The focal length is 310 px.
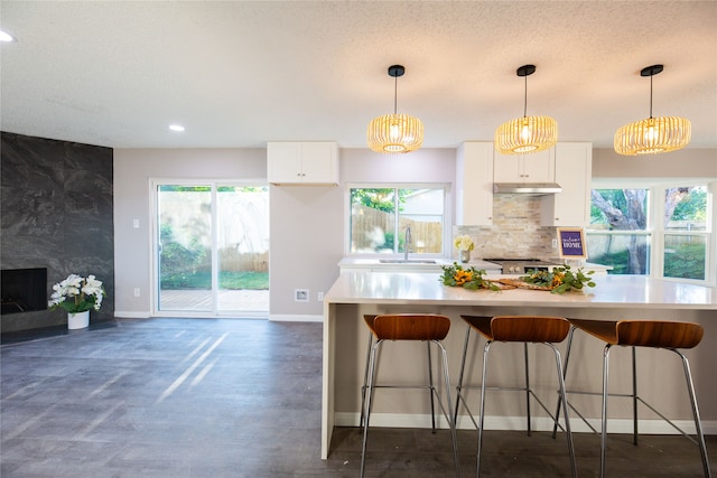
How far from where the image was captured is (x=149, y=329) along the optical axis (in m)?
3.83

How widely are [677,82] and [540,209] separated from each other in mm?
1992

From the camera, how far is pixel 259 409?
2.19m

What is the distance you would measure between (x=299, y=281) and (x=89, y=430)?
2.52m

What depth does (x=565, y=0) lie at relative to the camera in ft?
4.90

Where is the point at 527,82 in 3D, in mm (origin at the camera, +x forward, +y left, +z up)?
(2289, -1235, 1149)

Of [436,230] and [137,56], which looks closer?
[137,56]

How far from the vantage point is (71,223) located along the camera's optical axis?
397 centimetres

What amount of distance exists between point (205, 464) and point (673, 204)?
5.80 metres

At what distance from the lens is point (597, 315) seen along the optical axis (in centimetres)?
193

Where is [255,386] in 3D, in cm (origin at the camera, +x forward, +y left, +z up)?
(250, 82, -118)

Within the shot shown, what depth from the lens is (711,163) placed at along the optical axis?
3.91 meters

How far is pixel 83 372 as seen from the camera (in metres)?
2.71

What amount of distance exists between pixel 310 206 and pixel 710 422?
396cm

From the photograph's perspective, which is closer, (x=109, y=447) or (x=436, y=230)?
(x=109, y=447)

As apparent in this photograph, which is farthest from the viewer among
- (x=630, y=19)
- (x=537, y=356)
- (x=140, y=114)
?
(x=140, y=114)

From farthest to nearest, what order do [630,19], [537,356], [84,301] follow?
[84,301] > [537,356] > [630,19]

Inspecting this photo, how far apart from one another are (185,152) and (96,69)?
2146mm

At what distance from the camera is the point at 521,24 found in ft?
5.42

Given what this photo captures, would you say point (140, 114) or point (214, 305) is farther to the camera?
point (214, 305)

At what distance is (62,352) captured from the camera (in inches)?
123

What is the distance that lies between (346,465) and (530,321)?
123cm

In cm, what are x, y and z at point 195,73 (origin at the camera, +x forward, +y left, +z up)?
(223, 117, 119)
